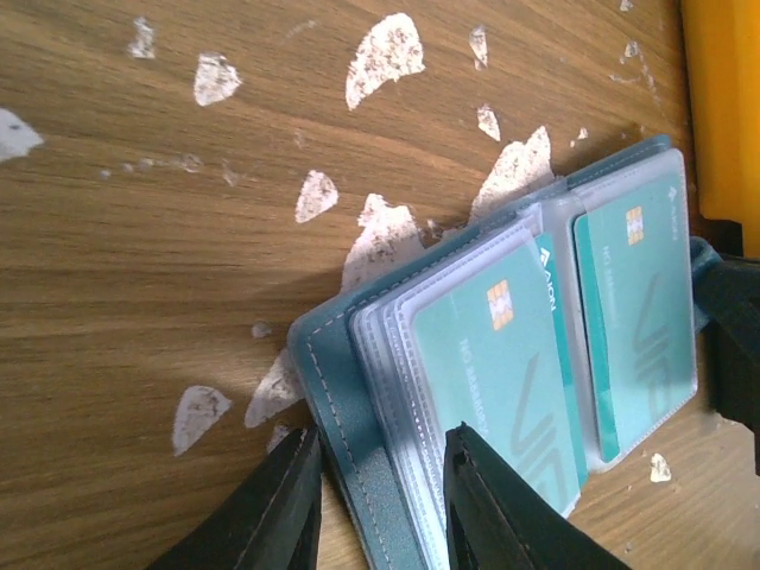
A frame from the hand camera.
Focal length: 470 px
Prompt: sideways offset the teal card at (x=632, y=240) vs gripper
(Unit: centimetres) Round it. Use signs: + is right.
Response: 8

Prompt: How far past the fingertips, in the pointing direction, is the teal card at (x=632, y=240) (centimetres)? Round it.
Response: 6

